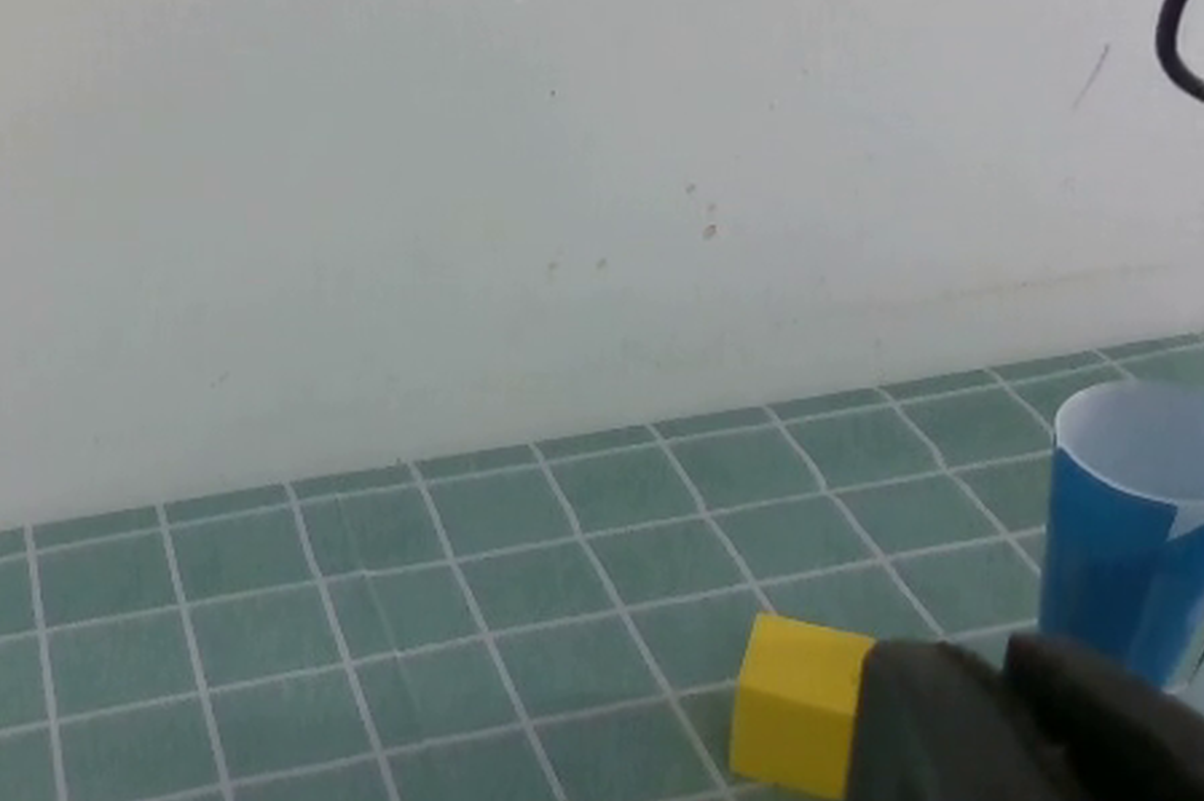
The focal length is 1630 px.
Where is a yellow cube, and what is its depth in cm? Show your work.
Position in the image: (803, 703)
Edges: (780, 789), (812, 626)
Apparent span = √((812 - 780)² + (789 - 626)²) = 166 px
True span ≈ 5.3 cm
Distance = focal length × true span / apparent span = 1630 × 5.3 / 166 = 52.0 cm
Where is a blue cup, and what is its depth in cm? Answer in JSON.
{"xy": [1132, 542], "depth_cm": 43.7}
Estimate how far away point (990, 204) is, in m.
0.709
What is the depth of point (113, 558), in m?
0.648
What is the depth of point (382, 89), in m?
0.603
